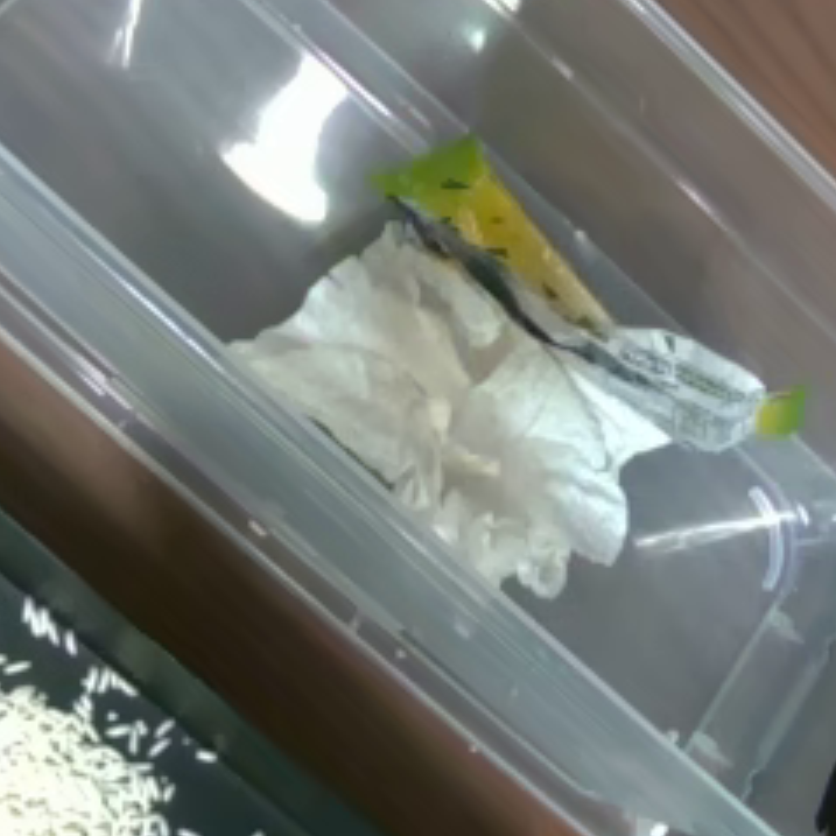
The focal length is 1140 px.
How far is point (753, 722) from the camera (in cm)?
33.8
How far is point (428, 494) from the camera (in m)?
0.30
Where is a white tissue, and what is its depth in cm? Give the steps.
Position in the image: (466, 411)
Edges: (318, 285), (620, 546)
Size in the image = sqrt((620 - 318)**2 + (546 - 285)**2) = 399 px
Actual size ~ 10.5 cm
Distance from the camera = focal length * actual size / size in the image = 1140 * 10.5 / 399 = 30.0 cm
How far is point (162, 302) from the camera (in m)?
0.21
